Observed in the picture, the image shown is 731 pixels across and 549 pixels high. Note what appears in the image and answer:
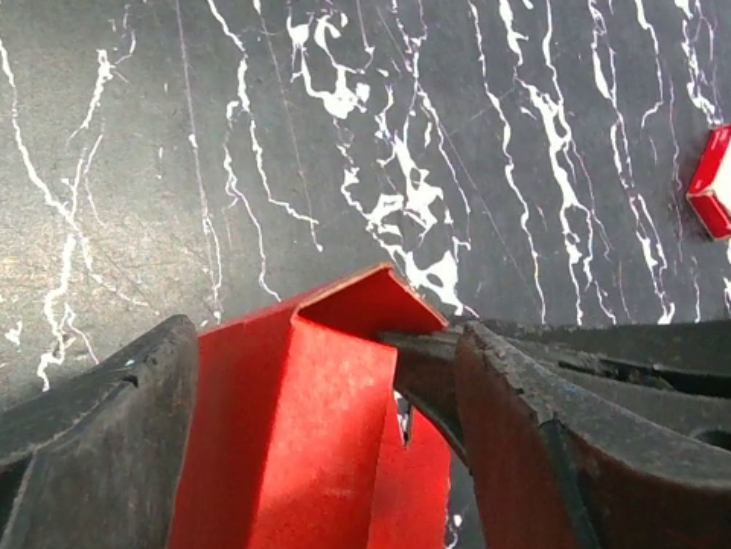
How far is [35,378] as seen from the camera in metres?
0.180

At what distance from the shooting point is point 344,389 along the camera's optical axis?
131mm

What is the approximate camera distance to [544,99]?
33.4cm

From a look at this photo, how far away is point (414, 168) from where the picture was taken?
0.276m

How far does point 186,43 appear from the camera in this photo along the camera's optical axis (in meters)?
0.222

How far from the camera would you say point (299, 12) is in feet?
0.829

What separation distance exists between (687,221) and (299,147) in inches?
10.45

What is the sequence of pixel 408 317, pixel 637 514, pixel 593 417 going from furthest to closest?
pixel 408 317 → pixel 593 417 → pixel 637 514

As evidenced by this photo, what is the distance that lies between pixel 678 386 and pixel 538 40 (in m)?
0.241

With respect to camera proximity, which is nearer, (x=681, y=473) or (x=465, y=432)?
(x=681, y=473)

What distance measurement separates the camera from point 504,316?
0.965 ft

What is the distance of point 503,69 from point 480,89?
0.073 feet

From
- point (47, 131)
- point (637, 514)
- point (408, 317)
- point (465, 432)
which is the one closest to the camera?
point (637, 514)

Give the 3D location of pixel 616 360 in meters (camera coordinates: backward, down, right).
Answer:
(-0.150, 0.019, 0.056)

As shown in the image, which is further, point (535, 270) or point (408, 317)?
point (535, 270)

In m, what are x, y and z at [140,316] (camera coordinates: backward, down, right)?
(-0.200, 0.013, -0.069)

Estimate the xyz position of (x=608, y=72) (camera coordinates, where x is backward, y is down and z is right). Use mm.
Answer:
(-374, -114, 136)

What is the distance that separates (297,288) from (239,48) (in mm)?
90

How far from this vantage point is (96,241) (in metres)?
0.195

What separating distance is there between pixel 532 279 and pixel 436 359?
163mm

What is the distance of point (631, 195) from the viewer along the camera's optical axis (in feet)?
1.204

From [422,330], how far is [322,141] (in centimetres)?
11.3

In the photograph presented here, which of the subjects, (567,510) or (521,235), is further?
(521,235)
